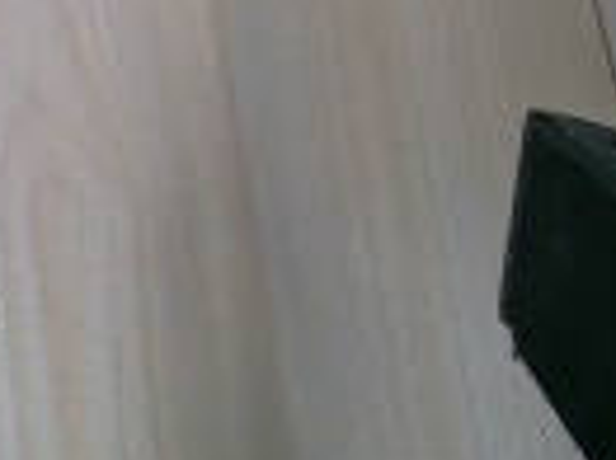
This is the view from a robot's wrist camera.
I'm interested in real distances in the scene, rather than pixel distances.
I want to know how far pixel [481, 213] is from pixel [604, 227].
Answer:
Approximately 10 cm
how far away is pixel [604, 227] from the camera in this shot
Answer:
Approximately 9 cm
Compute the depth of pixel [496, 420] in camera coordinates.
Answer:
Approximately 19 cm
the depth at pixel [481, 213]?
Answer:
Approximately 19 cm
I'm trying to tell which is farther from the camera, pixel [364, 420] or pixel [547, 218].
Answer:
Pixel [364, 420]
